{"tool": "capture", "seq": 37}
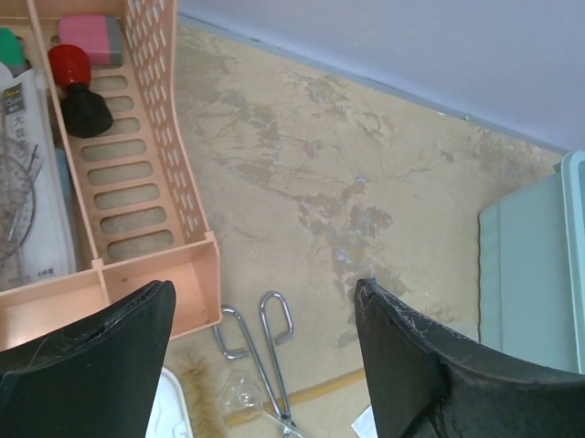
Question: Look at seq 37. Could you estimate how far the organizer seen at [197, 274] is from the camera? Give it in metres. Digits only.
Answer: 0.359

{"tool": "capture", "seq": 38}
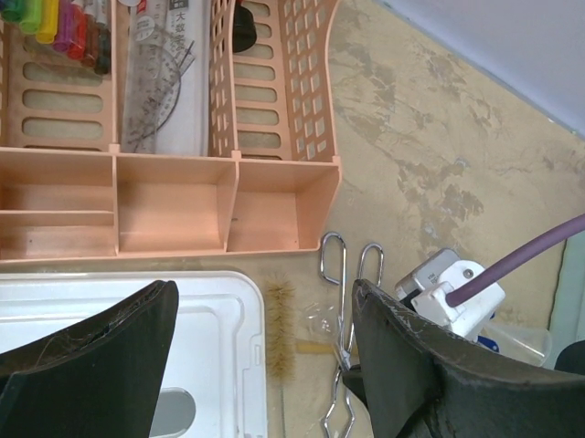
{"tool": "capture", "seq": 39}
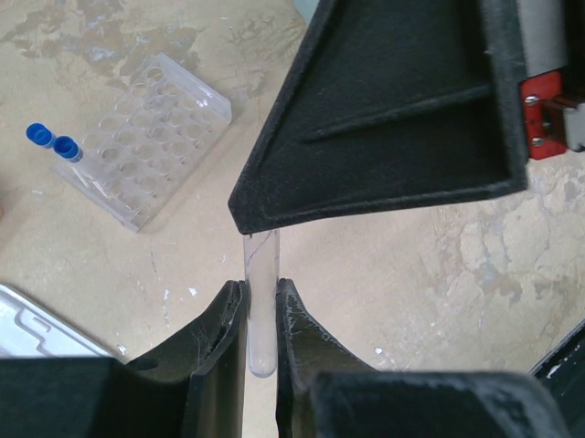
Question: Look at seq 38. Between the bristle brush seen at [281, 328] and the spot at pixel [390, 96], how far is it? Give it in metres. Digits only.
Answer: 0.290

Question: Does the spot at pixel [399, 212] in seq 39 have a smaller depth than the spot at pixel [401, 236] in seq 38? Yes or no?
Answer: Yes

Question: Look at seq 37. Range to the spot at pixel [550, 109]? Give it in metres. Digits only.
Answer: 0.612

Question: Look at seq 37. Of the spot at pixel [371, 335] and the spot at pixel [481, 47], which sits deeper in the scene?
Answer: spot at pixel [481, 47]

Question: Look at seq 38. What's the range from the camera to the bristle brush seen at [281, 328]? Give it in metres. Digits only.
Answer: 0.355

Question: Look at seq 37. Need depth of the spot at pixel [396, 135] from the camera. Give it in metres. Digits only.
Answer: 0.529

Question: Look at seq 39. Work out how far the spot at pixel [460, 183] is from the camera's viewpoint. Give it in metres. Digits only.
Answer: 0.093

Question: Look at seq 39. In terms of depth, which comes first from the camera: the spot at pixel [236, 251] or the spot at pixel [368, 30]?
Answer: spot at pixel [368, 30]

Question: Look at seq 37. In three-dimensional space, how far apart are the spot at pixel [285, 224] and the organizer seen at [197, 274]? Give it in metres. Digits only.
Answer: 0.113

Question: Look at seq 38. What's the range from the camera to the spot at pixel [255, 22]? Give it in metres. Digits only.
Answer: 0.399

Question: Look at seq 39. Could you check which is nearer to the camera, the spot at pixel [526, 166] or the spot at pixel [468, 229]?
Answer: spot at pixel [526, 166]

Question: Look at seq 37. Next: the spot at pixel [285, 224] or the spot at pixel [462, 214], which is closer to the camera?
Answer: spot at pixel [285, 224]

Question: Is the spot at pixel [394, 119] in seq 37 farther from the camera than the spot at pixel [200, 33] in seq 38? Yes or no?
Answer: Yes

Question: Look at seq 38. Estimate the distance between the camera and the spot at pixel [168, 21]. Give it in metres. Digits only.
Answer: 0.332

